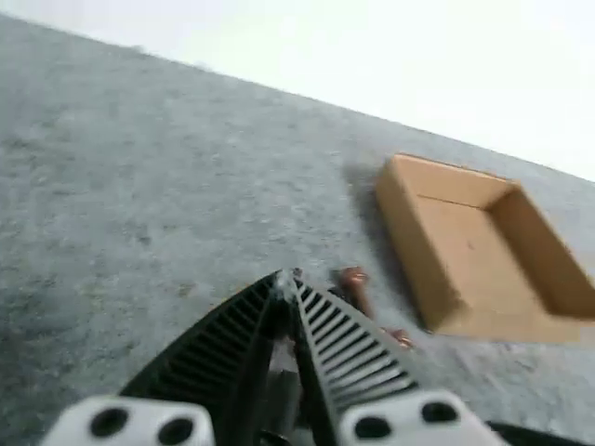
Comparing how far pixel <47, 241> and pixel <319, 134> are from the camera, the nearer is pixel <47, 241>.
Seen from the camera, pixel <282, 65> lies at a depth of 43.1 cm.
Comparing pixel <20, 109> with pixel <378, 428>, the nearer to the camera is pixel <378, 428>.
